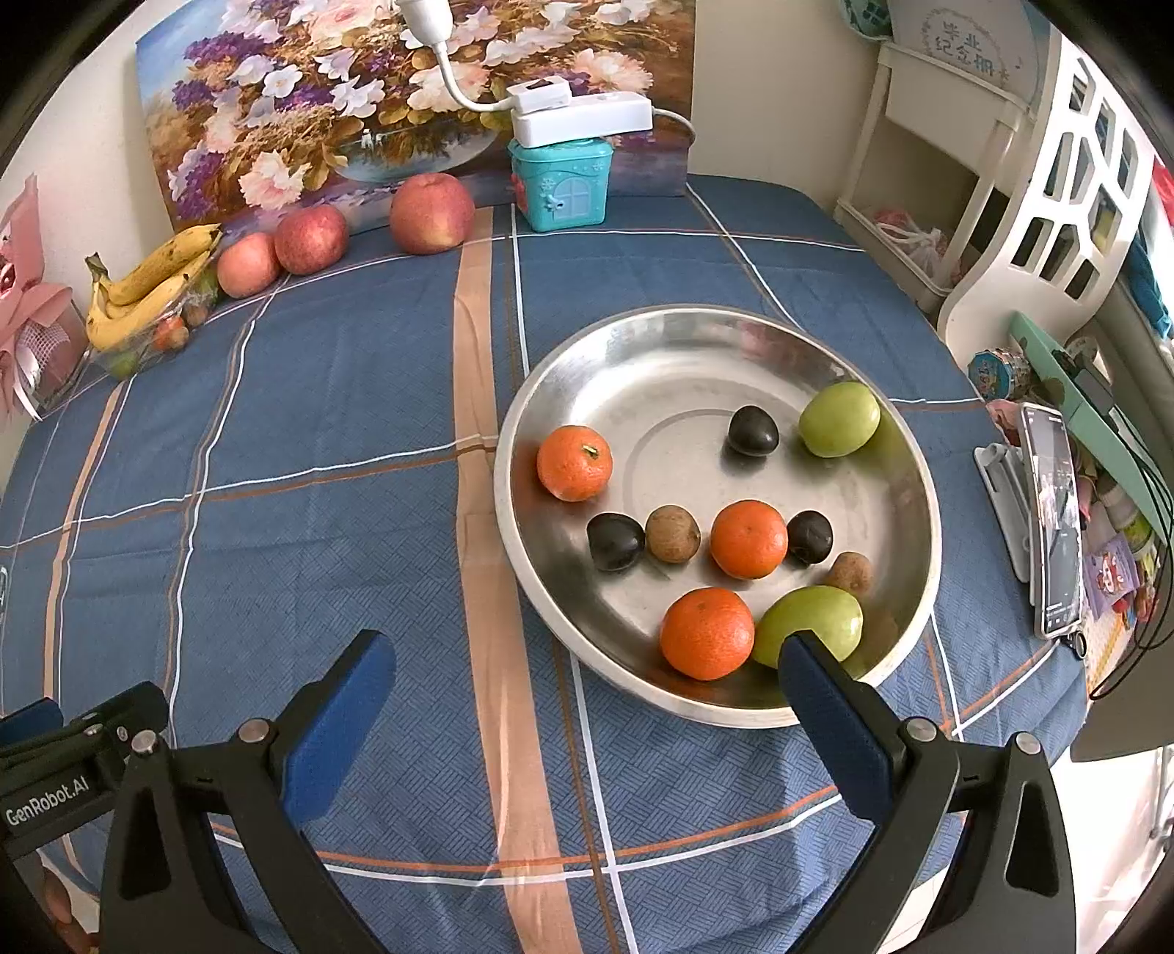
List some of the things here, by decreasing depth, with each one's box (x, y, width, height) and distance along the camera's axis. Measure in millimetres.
- teal plastic box: [508, 139, 105, 93]; 312 mm
- red apple: [274, 205, 75, 70]; 300 mm
- red apple: [216, 232, 65, 67]; 300 mm
- red apple: [390, 173, 85, 82]; 296 mm
- round metal tray: [495, 305, 446, 423]; 259 mm
- black round fruit: [727, 405, 53, 52]; 225 mm
- green fruit: [798, 382, 82, 76]; 213 mm
- black round fruit: [787, 510, 46, 55]; 199 mm
- black round fruit: [587, 513, 58, 59]; 197 mm
- green fruit: [751, 586, 112, 82]; 163 mm

